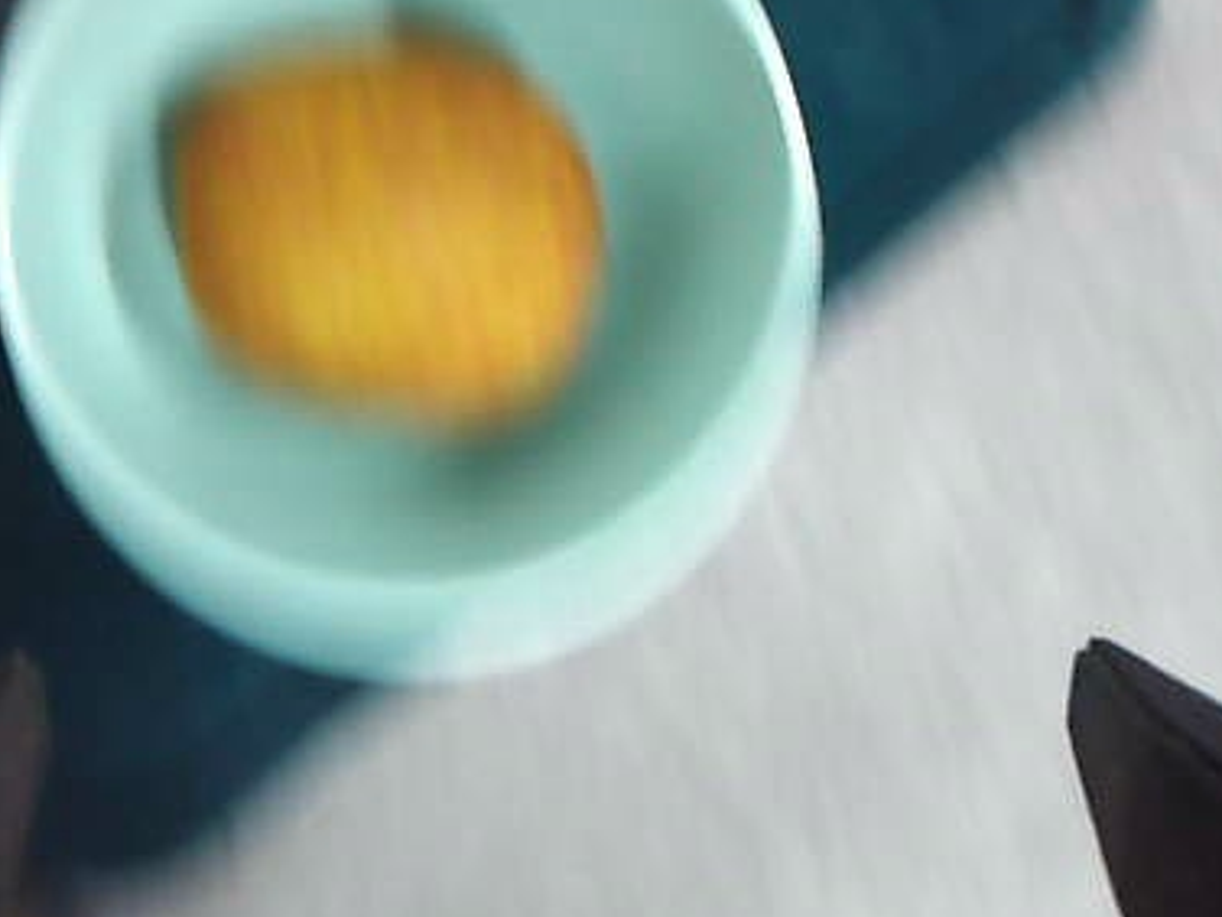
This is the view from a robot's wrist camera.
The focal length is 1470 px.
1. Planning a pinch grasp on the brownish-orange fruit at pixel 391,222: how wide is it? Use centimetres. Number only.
6.7
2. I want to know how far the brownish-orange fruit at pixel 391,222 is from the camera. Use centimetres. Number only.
22.6
